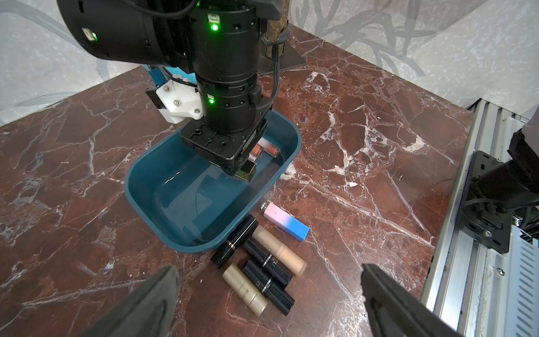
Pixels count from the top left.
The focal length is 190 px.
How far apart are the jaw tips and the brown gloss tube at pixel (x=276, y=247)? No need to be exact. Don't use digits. eighteen centimetres
